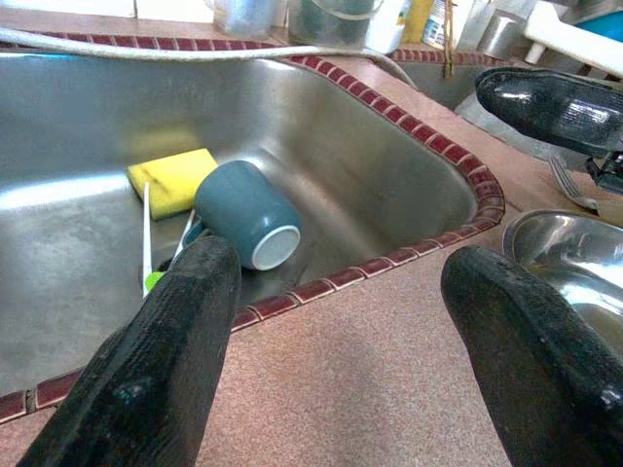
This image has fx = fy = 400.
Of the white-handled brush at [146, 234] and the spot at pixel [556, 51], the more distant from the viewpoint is the spot at pixel [556, 51].
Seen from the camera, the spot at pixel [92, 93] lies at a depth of 0.365 m.
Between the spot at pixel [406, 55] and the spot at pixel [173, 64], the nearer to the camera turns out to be the spot at pixel [173, 64].
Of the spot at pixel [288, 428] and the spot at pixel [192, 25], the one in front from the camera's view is the spot at pixel [288, 428].
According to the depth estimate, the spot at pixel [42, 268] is 0.343 m from the camera.
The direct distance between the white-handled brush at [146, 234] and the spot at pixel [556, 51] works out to 0.759 m.
